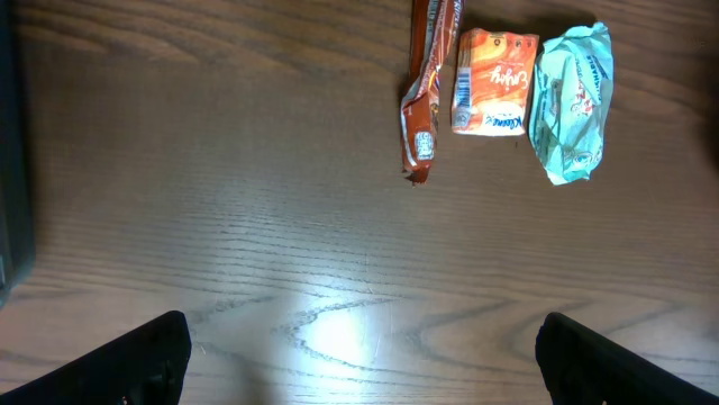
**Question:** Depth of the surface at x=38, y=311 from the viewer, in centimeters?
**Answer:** 28.6

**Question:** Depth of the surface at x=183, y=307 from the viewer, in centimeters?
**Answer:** 30.1

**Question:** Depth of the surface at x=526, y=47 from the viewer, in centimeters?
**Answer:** 25.8

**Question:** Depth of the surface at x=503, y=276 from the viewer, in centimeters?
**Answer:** 33.5

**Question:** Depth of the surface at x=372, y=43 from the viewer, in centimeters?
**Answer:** 27.4

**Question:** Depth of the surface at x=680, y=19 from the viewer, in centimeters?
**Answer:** 30.2

